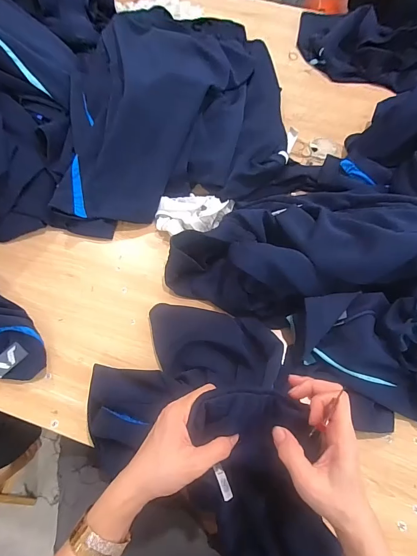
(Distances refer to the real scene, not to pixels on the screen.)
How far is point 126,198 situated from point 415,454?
2.038 ft

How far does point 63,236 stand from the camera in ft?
2.075

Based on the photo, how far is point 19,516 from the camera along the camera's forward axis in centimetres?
98.5

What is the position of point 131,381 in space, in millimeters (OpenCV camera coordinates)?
(-115, 158, 475)

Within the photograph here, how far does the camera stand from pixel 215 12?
959 millimetres

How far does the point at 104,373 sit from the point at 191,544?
0.873 ft

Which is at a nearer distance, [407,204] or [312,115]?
[407,204]

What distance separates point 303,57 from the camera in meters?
0.886

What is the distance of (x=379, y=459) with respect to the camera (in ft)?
1.418

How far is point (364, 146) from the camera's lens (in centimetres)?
68.2

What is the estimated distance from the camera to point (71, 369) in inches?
19.89

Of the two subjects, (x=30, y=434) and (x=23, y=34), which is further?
(x=30, y=434)

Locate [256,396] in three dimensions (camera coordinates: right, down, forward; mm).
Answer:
(46, 118, 309)

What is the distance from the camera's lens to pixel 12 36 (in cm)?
60.5

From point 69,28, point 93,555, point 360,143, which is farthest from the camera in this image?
point 69,28

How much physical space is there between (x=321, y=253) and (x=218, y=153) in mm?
282

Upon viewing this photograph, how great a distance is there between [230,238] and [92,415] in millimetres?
339

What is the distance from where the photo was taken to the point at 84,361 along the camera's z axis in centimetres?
51.2

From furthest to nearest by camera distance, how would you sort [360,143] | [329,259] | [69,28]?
[69,28], [360,143], [329,259]

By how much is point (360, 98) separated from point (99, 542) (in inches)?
36.98

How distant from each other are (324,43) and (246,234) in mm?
584

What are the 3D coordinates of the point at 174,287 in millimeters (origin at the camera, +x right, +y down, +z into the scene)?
(-58, 21, 571)

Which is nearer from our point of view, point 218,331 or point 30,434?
point 218,331
